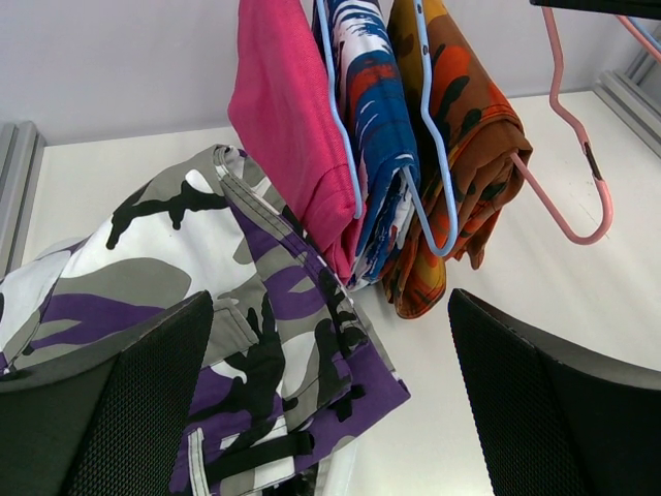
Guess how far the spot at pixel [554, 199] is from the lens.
0.616 m

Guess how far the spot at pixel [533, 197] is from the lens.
0.615 m

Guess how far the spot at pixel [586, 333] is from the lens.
0.491 m

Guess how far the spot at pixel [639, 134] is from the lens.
0.711 m

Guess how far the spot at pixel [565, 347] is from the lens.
0.090 m

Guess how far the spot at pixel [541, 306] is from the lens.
0.509 m

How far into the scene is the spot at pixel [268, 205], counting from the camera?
0.303 m

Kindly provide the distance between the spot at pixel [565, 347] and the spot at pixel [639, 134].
0.825 m

